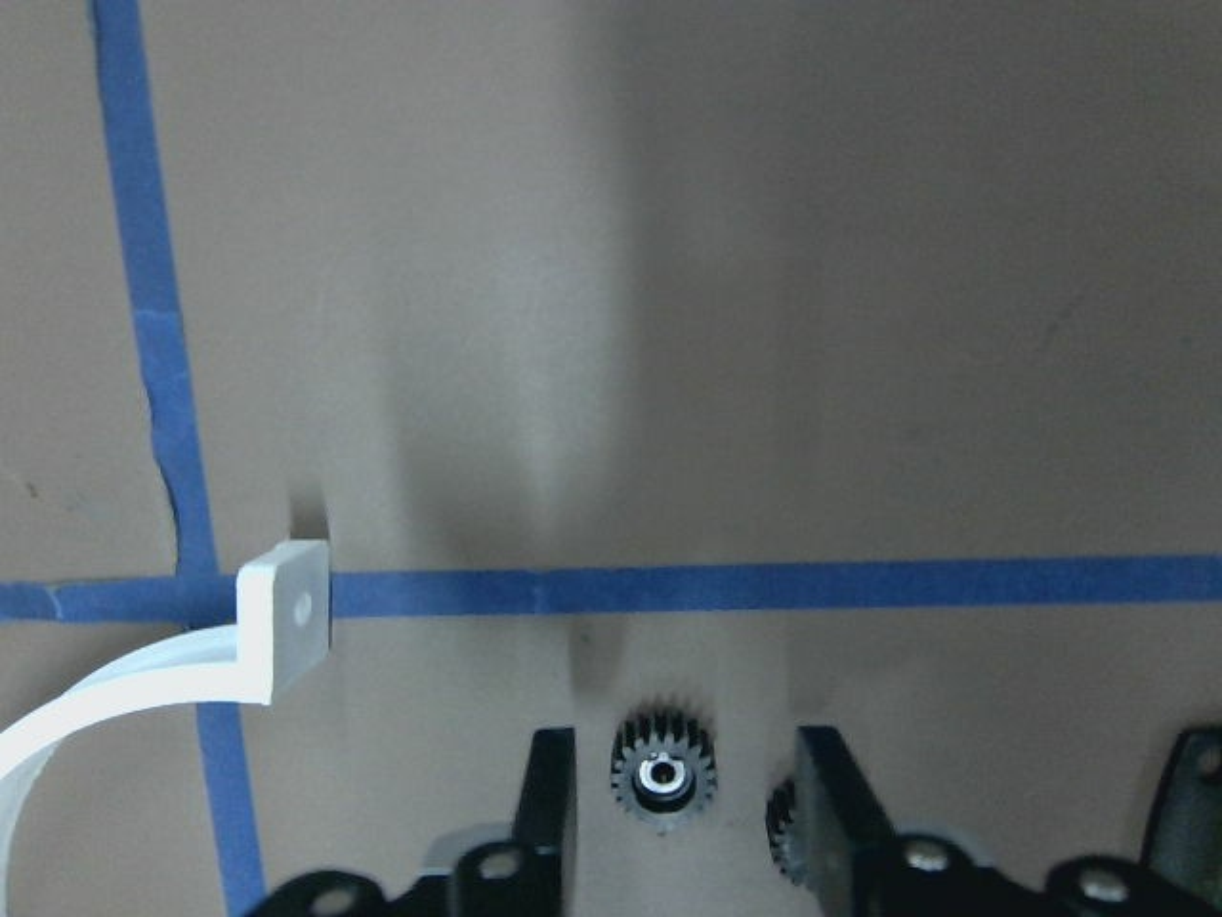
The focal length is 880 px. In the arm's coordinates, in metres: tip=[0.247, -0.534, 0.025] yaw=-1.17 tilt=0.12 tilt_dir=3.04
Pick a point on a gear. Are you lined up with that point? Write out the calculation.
Gear: pixel (663, 772)
Where the gripper would land: (681, 700)
Offset right in the picture ≈ -0.003 m
Offset up in the picture ≈ -0.016 m
Picture right, in the arm's axes = (cos(yaw), sin(yaw)) = (cos(-1.17), sin(-1.17)) = (0.390, -0.921)
Picture up, in the arm's axes = (-sin(yaw), cos(yaw)) = (0.921, 0.390)
Move = offset right × picture right + offset up × picture up = -0.003 × (0.390, -0.921) + (-0.016) × (0.921, 0.390) = (-0.016, -0.003) m
Target = tip + move = (0.247, -0.534) + (-0.016, -0.003) = (0.231, -0.537) m
Distance to move = √((-0.016)² + (-0.003)²) = 0.016 m
Lined up (within 0.02 m)? 0.016 < 0.02, so yes
